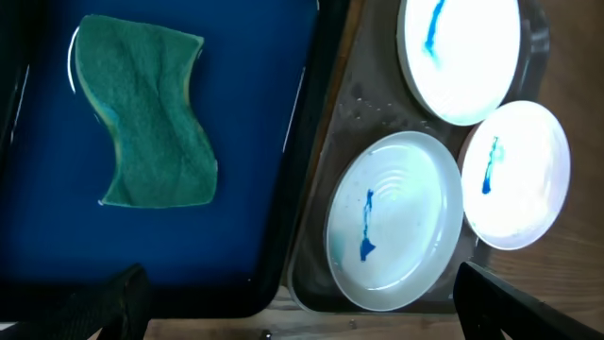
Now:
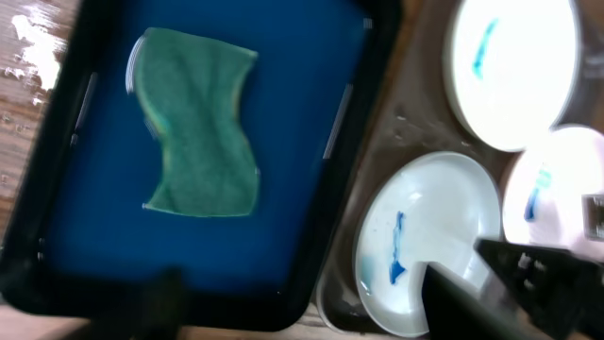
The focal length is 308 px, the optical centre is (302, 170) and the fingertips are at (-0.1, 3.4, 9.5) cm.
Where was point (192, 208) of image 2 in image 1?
[149, 199]
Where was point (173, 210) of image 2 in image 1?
[129, 203]
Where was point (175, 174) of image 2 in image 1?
[127, 166]
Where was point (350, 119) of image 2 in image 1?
[307, 102]
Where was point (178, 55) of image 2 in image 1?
[119, 42]
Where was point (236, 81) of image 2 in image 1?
[184, 68]
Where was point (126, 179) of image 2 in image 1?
[77, 176]
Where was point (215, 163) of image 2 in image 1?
[169, 152]
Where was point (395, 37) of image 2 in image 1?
[346, 17]
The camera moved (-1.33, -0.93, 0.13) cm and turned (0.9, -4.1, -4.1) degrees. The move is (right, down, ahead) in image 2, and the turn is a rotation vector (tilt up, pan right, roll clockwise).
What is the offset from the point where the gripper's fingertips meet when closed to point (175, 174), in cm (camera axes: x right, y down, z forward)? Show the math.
In image 1: (127, 166)
Lens distortion: small
Without the rotation = (127, 166) rotated by (-0.9, 4.1, 4.1) degrees = (156, 160)
Disparity in x = 156 - 175 = -19 px
Pixels from centre = 156 - 302 = -146 px
Depth = (focal length · move right - pixels from centre · move ahead) / disparity = (308 · (-1.33) - (-146) · 0.13) / (-19) = (-409.64 - (-18.98)) / (-19) = -390.66 / (-19) = 20.6 cm
Right of the camera = (x - centre x) · depth / focal length = (175 - 302) · 20.6 / 308 = -8.5 cm
Down from the camera = (y - centre y) · depth / focal length = (174 - 170) · 20.6 / 308 = 0.3 cm
From the fingertips = (right, down, depth) - fingertips = (-8.5, 0.3, 20.6) - (-0.1, 3.4, 9.5) = (-8.4, -3.1, 11.1) cm
Between the fingers? no
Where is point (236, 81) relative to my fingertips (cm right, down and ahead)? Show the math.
In image 1: (184, 68)
Lens distortion: small
Without the rotation = (184, 68) rotated by (-0.9, 4.1, 4.1) degrees = (216, 68)
Disparity in x = 216 - 236 = -20 px
Pixels from centre = 216 - 302 = -86 px
Depth = (focal length · move right - pixels from centre · move ahead) / disparity = (308 · (-1.33) - (-86) · 0.13) / (-20) = (-409.64 - (-11.18)) / (-20) = -398.46 / (-20) = 19.9 cm
Right of the camera = (x - centre x) · depth / focal length = (236 - 302) · 19.9 / 308 = -4.3 cm
Down from the camera = (y - centre y) · depth / focal length = (81 - 170) · 19.9 / 308 = -5.8 cm
From the fingertips = (right, down, depth) - fingertips = (-4.3, -5.8, 19.9) - (-0.1, 3.4, 9.5) = (-4.2, -9.2, 10.4) cm
Between the fingers? no
